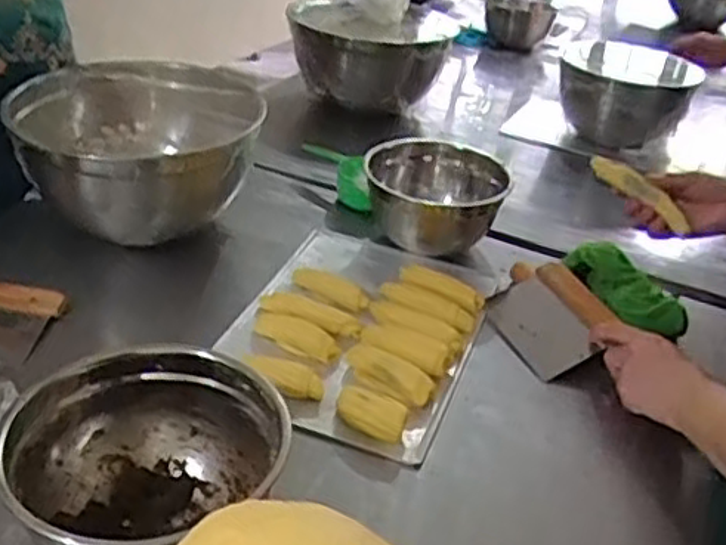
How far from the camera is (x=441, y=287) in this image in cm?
98.2

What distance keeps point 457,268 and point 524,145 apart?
0.489 m

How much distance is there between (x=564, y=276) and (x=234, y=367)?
1.505 feet

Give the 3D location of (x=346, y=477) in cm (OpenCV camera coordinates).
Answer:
(-1.5, 18.6, 75.9)

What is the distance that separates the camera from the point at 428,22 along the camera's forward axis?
60.95 inches

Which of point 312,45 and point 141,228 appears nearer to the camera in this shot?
point 141,228

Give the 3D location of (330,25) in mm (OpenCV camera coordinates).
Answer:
(-57, -432, 1452)

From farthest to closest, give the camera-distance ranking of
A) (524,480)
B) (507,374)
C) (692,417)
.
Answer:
1. (507,374)
2. (524,480)
3. (692,417)

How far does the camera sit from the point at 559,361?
0.905 m

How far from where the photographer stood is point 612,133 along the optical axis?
1.451 m

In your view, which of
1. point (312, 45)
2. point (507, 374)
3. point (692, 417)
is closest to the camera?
point (692, 417)

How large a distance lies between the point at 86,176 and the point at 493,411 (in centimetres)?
50.7

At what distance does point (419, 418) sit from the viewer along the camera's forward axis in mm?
823

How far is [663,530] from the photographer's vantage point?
2.381ft

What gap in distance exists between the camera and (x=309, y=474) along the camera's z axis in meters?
0.753

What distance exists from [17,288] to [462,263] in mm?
527

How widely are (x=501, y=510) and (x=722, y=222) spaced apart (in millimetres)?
435

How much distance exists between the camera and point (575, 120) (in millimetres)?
1438

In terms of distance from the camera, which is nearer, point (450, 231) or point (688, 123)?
point (450, 231)

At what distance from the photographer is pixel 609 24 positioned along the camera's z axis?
7.372ft

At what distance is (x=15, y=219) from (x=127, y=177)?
0.200 metres

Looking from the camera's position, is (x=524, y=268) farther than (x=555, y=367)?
Yes

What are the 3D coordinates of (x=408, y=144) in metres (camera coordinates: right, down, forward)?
(0.060, -0.168, 1.090)
